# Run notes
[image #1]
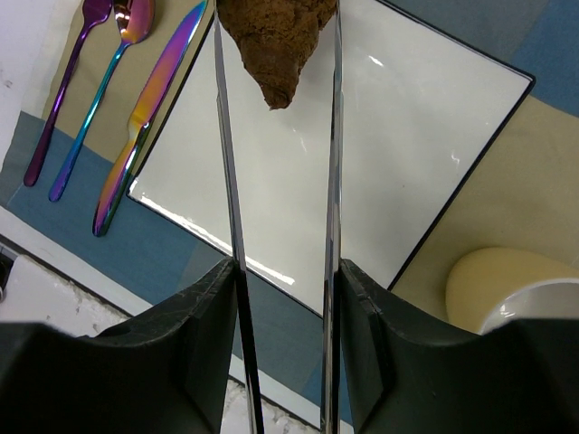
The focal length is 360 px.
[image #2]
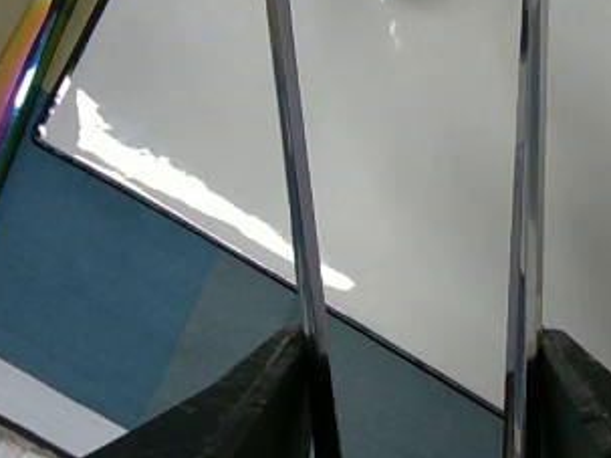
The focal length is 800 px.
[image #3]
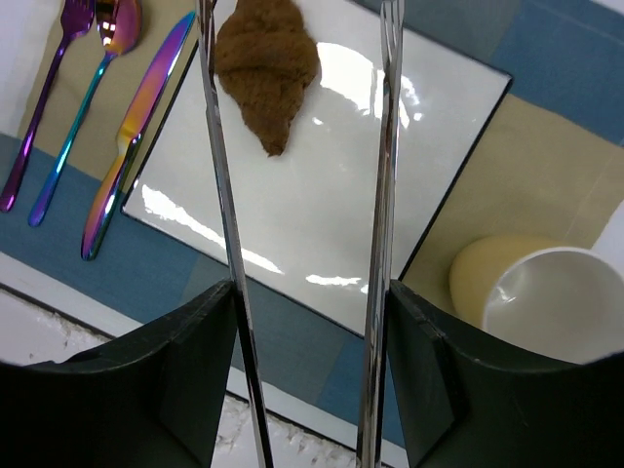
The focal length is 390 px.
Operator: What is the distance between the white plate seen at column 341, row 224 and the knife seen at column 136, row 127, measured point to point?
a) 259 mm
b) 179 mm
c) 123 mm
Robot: b) 179 mm
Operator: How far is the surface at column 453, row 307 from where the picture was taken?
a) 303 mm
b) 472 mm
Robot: a) 303 mm
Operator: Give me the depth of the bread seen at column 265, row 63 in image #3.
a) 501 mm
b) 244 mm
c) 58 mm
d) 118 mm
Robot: b) 244 mm
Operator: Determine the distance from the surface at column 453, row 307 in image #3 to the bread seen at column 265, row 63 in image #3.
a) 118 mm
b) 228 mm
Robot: b) 228 mm
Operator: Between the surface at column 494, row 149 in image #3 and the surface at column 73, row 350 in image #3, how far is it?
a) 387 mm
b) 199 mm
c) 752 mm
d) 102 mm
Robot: a) 387 mm
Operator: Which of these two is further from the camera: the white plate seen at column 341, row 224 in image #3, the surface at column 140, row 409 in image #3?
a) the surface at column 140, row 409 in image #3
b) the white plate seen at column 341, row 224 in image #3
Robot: b) the white plate seen at column 341, row 224 in image #3
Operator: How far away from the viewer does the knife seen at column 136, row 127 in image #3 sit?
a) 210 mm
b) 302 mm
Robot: b) 302 mm
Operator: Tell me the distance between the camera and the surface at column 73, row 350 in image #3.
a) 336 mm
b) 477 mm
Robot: a) 336 mm
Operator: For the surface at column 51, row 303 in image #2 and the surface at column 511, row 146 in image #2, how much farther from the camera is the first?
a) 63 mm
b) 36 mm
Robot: a) 63 mm
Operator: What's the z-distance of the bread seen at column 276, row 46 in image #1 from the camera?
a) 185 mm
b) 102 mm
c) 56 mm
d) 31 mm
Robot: a) 185 mm
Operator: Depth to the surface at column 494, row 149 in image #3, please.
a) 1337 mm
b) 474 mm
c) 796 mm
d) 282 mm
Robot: d) 282 mm
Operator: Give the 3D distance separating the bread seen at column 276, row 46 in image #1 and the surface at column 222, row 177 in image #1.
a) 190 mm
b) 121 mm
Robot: b) 121 mm
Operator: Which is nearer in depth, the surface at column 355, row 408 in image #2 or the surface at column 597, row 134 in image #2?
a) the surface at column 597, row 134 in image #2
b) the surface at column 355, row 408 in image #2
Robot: a) the surface at column 597, row 134 in image #2
